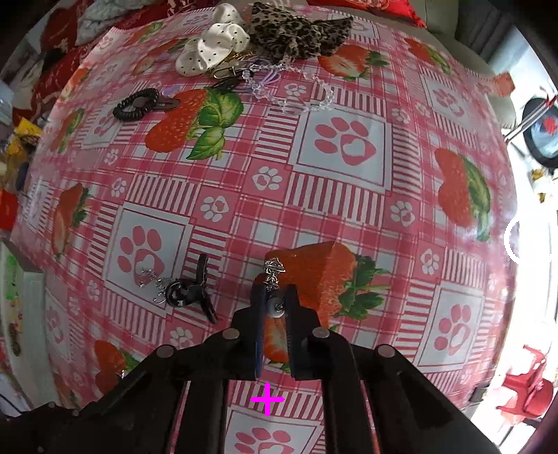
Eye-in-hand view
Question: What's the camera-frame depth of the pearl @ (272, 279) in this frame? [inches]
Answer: 5.1 inches

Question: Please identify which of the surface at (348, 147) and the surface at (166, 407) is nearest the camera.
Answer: the surface at (166, 407)

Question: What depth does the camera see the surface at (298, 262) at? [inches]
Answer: 5.2 inches

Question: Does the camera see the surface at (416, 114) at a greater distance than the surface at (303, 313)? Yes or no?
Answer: yes

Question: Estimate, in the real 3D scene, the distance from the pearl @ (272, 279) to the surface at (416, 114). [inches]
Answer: 7.8 inches

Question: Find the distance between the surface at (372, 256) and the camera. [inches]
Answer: 5.1 inches

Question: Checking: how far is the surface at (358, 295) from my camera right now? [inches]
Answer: 5.0 inches

